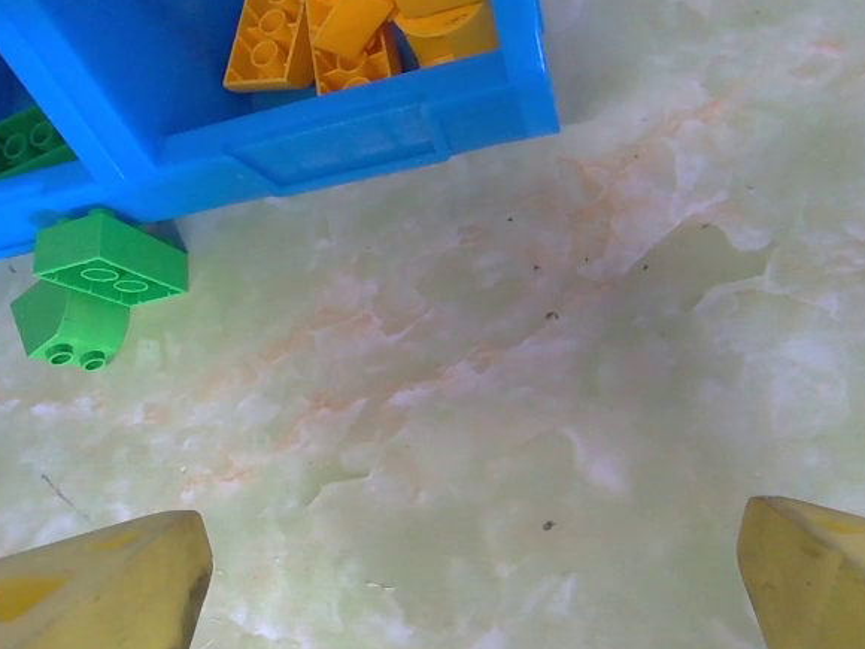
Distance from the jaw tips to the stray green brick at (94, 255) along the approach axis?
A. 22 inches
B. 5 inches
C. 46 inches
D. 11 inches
B.

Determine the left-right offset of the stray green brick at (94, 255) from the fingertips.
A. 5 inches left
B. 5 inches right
A.

